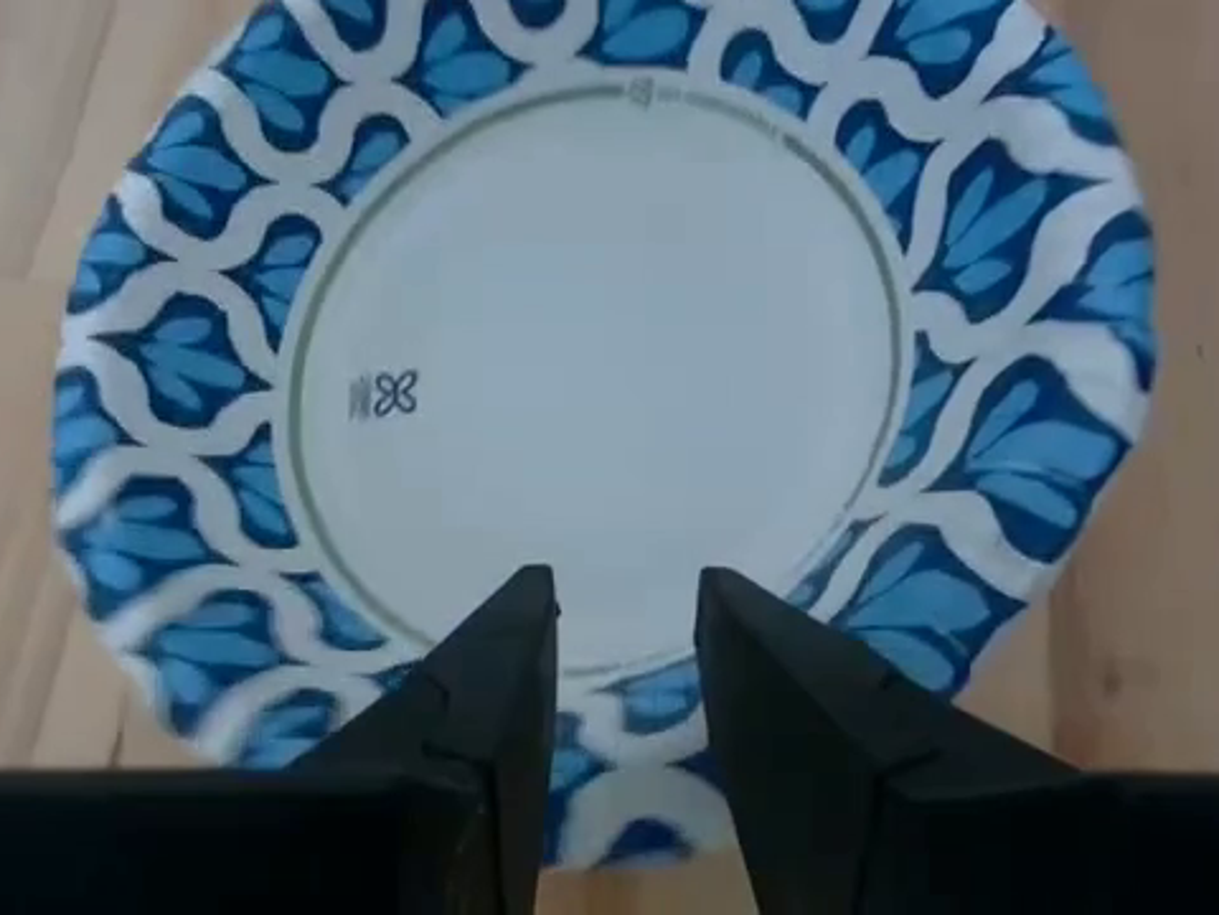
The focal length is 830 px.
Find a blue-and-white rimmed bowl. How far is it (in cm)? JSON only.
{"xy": [628, 291], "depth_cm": 18.1}
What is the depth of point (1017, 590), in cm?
10.6
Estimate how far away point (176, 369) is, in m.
0.173
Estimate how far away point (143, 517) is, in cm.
15.5
